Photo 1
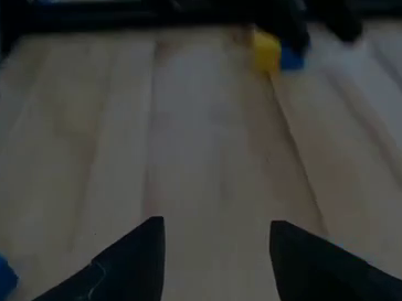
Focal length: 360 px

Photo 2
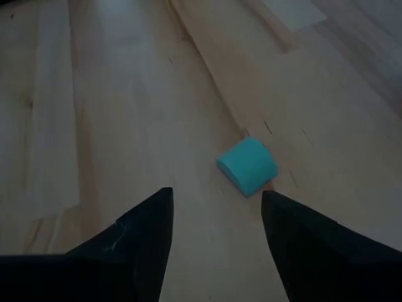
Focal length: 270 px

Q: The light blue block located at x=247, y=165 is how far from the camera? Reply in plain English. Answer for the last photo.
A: 7 inches.
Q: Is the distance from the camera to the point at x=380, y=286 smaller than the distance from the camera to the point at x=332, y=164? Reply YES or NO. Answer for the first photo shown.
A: YES
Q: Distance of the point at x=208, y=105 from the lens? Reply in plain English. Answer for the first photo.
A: Maybe 15 inches.
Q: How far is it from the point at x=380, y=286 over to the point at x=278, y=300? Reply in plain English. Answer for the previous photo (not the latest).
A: Around 7 inches, point to point.
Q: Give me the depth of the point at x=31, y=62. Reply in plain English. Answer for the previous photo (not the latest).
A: 19 inches or so.
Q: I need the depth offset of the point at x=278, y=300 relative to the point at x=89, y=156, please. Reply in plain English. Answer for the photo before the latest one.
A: Just about -4 inches.
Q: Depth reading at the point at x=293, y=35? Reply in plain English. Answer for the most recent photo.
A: About 11 inches from the camera.
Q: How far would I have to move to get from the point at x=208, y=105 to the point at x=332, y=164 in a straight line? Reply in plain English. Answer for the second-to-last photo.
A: They're about 6 inches apart.
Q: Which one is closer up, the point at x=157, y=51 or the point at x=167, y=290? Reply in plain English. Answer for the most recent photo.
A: The closer one is the point at x=167, y=290.
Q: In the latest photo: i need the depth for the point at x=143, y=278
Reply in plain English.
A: Depth: 3 inches.
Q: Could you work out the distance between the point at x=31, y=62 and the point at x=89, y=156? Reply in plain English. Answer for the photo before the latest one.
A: About 9 inches, straight-line.
